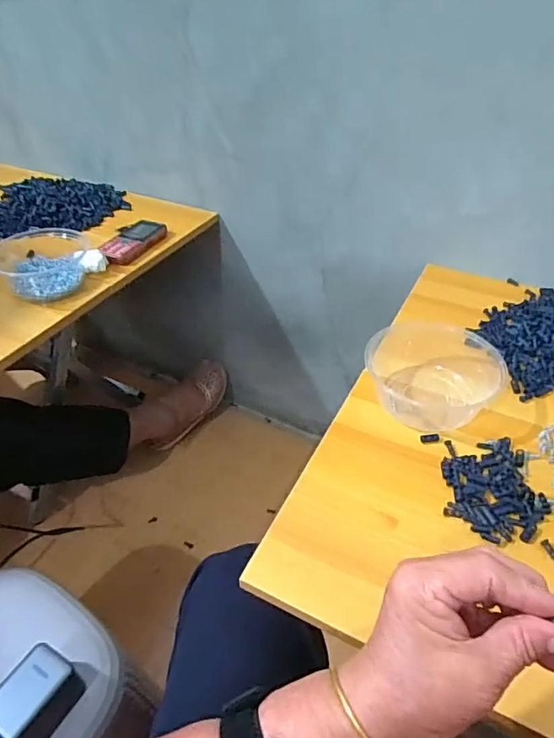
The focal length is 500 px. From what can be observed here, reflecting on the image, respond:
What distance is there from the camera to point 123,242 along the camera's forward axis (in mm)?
792

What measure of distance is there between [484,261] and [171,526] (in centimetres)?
76.1

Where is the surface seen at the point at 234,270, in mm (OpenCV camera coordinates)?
(-84, -194, 990)

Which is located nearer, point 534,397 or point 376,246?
point 534,397

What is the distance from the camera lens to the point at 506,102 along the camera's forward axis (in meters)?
0.618

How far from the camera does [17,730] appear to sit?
0.440m

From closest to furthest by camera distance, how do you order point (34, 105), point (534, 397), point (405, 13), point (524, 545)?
point (524, 545)
point (534, 397)
point (405, 13)
point (34, 105)

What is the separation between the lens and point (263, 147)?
0.807 m

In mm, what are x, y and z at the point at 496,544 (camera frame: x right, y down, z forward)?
(185, 148, 423)

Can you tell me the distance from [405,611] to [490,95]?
0.629m

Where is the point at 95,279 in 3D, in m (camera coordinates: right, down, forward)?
(-0.268, -0.132, 0.744)

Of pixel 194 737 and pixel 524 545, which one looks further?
pixel 524 545

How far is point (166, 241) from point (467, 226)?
472 millimetres

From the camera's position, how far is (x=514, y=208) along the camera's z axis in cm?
68.1

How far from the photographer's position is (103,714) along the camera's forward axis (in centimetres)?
50.4

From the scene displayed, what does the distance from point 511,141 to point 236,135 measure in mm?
415

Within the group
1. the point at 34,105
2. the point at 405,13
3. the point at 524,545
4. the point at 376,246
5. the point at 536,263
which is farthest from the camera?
the point at 34,105

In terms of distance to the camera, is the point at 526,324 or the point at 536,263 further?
the point at 536,263

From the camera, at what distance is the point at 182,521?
103.9 centimetres

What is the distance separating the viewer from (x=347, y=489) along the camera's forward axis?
46.3 centimetres

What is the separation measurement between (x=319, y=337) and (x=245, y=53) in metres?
0.489

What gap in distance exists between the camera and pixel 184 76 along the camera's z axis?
0.795m

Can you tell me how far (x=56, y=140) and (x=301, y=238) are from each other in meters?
0.559
